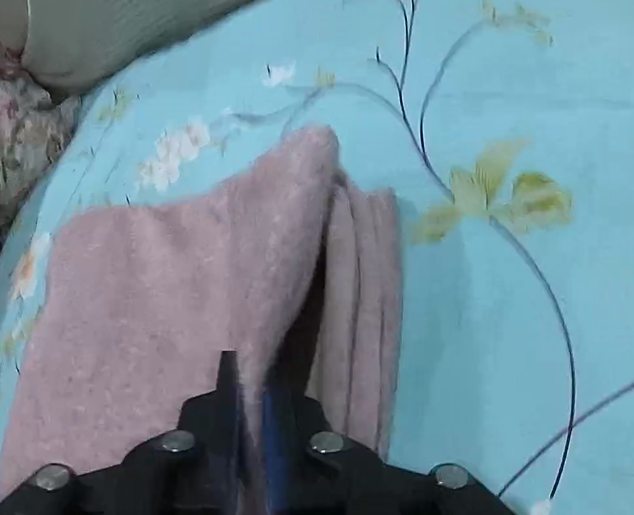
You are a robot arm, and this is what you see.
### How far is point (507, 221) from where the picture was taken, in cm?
14.9 centimeters

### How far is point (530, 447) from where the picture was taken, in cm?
11.0 centimeters

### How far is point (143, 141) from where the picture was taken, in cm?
30.8 centimeters

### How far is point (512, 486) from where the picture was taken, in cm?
10.6 centimeters

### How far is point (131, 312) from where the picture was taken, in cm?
17.0 centimeters

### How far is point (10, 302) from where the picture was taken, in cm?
33.3 centimeters

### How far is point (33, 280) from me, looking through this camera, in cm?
32.1 centimeters

